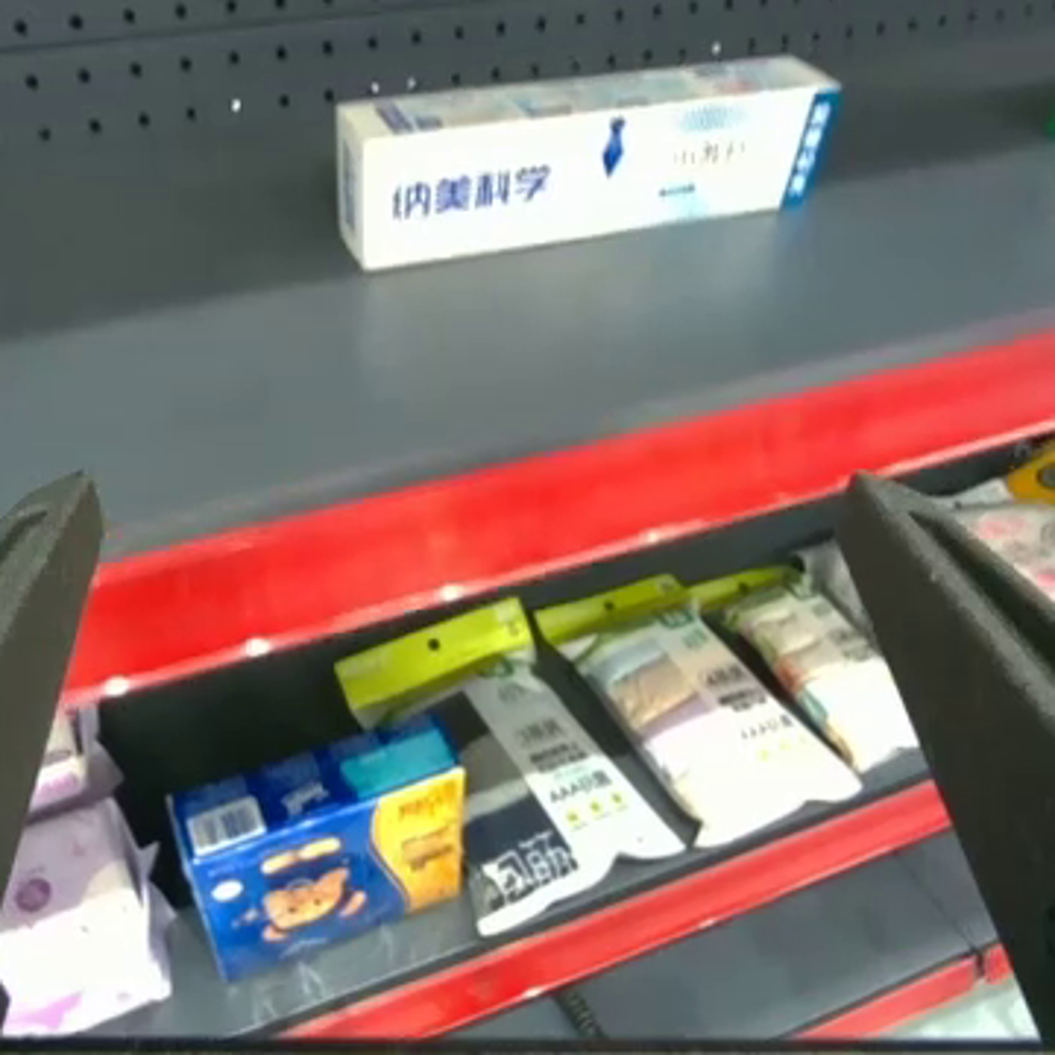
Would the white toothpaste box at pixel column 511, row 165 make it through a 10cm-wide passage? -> Yep
